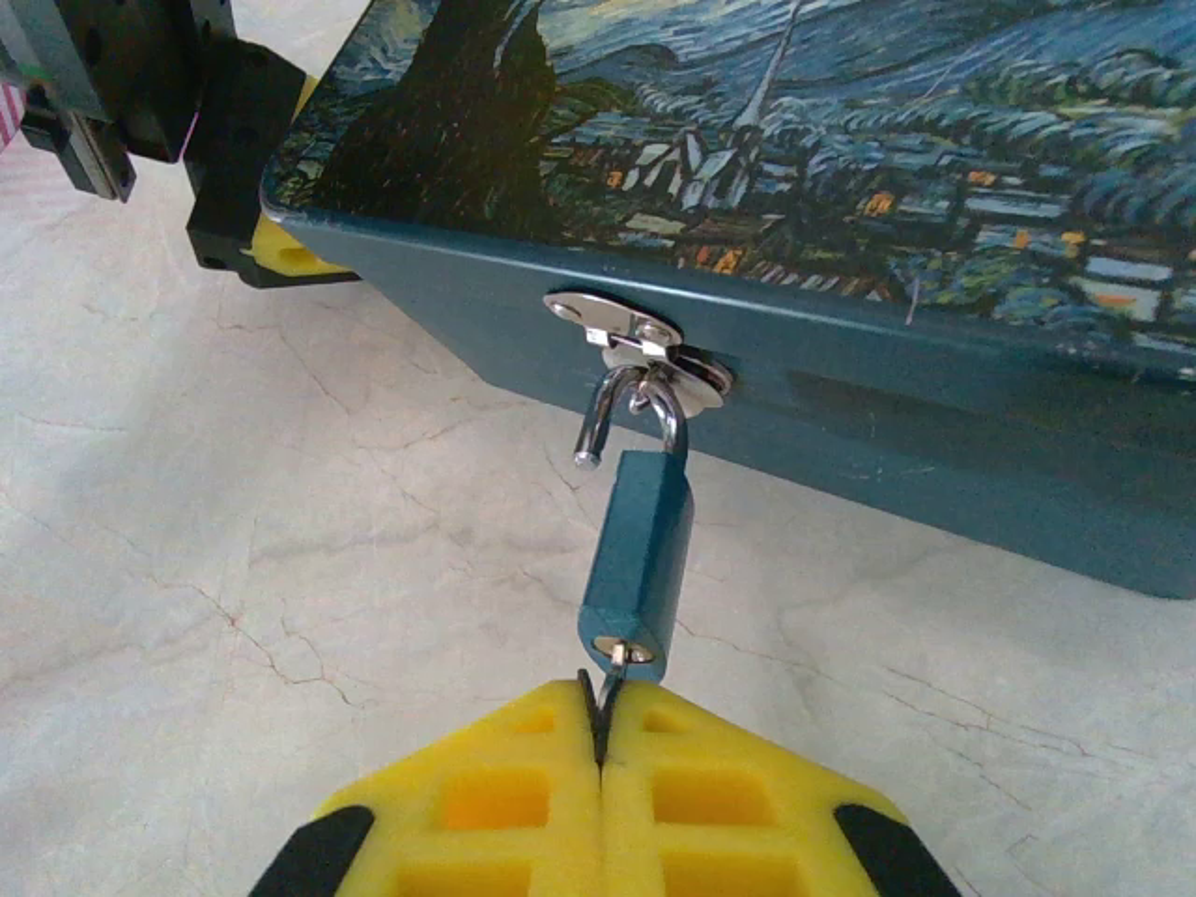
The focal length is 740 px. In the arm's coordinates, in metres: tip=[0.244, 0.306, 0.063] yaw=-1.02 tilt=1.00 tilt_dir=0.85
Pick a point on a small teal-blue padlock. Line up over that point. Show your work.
Small teal-blue padlock: at (634, 550)
Spot straight below the gripper: (720, 760)
Offset right in the picture ~ 0.008 m, ignoring height (the point only appears left of the landing spot because of the viewpoint)
Offset up in the picture ~ 0.021 m
Picture right, in the arm's axes = (cos(yaw), sin(yaw)) = (cos(-1.02), sin(-1.02)) = (0.523, -0.852)
Picture up, in the arm's axes = (-sin(yaw), cos(yaw)) = (0.852, 0.523)
Move = offset right * picture right + offset up * picture up = 0.008 * (0.523, -0.852) + 0.021 * (0.852, 0.523) = (0.022, 0.004) m
Target = tip + move = (0.244, 0.306) + (0.022, 0.004) = (0.266, 0.310) m
Distance to move = sqrt(0.022**2 + 0.004**2) = 0.022 m
Already lined up (within 0.02 m)? 0.022 >= 0.02, so no
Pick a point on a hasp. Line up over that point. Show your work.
Hasp: at (634, 346)
Spot straight below the gripper: (720, 760)
Offset right in the picture ~ 0.008 m, ignoring height (the point only appears left of the landing spot because of the viewpoint)
Offset up in the picture ~ 0.054 m
Picture right, in the arm's axes = (cos(yaw), sin(yaw)) = (cos(-1.02), sin(-1.02)) = (0.523, -0.852)
Picture up, in the arm's axes = (-sin(yaw), cos(yaw)) = (0.852, 0.523)
Move = offset right * picture right + offset up * picture up = 0.008 * (0.523, -0.852) + 0.054 * (0.852, 0.523) = (0.050, 0.021) m
Target = tip + move = (0.244, 0.306) + (0.050, 0.021) = (0.294, 0.327) m
Distance to move = sqrt(0.050**2 + 0.021**2) = 0.054 m
Already lined up (within 0.02 m)? 0.054 >= 0.02, so no
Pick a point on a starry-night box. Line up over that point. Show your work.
Starry-night box: at (841, 187)
Spot straight below the gripper: (720, 760)
Offset right in the picture ~ 0.042 m
Offset up in the picture ~ 0.054 m
Picture right, in the arm's axes = (cos(yaw), sin(yaw)) = (cos(-1.02), sin(-1.02)) = (0.523, -0.852)
Picture up, in the arm's axes = (-sin(yaw), cos(yaw)) = (0.852, 0.523)
Move = offset right * picture right + offset up * picture up = 0.042 * (0.523, -0.852) + 0.054 * (0.852, 0.523) = (0.068, -0.008) m
Target = tip + move = (0.244, 0.306) + (0.068, -0.008) = (0.312, 0.298) m
Distance to move = sqrt(0.068**2 + (-0.008)**2) = 0.068 m
Already lined up (within 0.02 m)? 0.068 >= 0.02, so no
